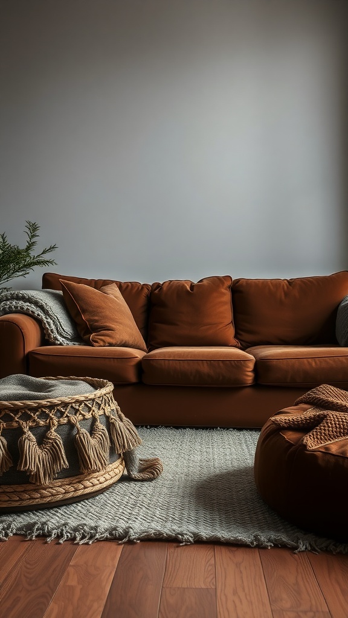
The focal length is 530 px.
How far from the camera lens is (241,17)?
3.77 meters

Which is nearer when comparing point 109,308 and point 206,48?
point 109,308

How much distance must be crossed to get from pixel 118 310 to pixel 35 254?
112cm

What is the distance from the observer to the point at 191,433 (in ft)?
8.68

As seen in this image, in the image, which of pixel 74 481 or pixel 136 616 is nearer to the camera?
pixel 136 616

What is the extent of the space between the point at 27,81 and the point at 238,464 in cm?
320

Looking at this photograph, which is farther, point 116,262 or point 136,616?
point 116,262

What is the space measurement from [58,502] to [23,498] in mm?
112

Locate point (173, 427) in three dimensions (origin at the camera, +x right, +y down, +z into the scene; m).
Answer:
(0.00, 0.62, 2.76)

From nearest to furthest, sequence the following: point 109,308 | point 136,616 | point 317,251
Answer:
point 136,616
point 109,308
point 317,251

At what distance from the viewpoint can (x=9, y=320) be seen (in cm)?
268

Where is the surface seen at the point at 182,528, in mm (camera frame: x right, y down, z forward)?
(25, 630, 1507)

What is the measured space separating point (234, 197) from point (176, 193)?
0.42m

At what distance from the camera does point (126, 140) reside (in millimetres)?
3850

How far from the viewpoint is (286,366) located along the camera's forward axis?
2.62m

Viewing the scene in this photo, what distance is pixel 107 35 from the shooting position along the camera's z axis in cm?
384

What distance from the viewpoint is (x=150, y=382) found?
269 cm

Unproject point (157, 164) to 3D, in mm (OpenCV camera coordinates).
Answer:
(-116, -1052, 3832)

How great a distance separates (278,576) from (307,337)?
213cm

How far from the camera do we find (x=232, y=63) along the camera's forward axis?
3.78m

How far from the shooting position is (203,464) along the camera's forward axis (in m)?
2.12

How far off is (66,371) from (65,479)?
40.3 inches

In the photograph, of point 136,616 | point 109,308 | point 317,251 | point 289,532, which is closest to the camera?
point 136,616
